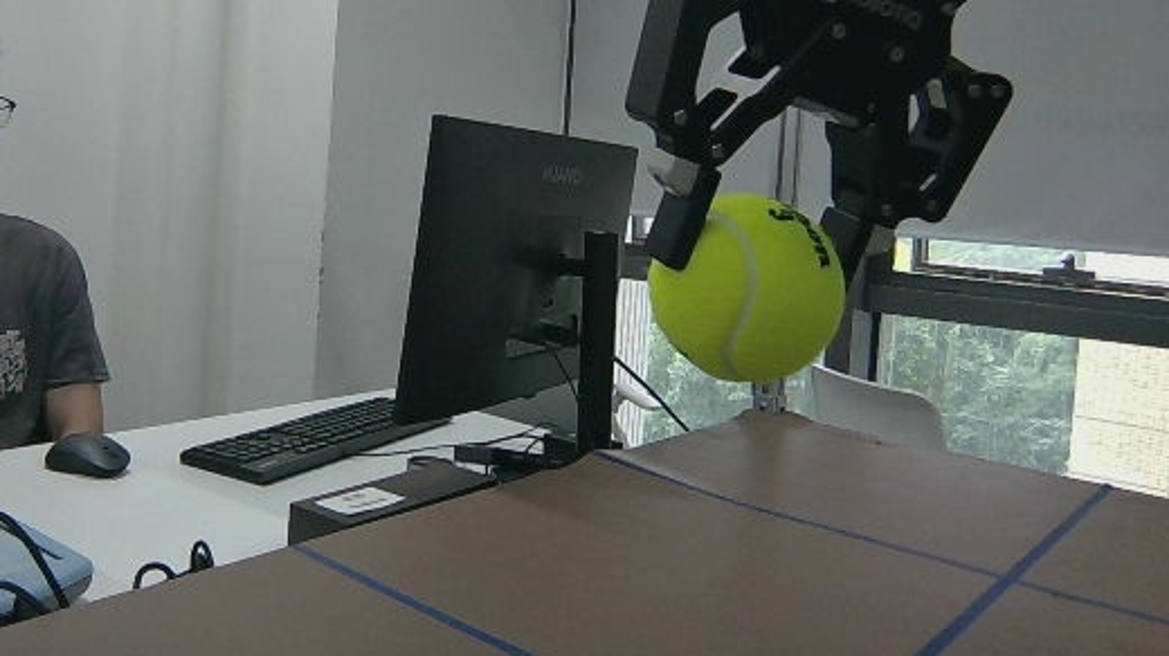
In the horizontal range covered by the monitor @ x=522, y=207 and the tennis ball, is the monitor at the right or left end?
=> Left.
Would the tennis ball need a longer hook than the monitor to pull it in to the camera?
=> No.
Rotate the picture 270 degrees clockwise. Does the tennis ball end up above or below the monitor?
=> Above.
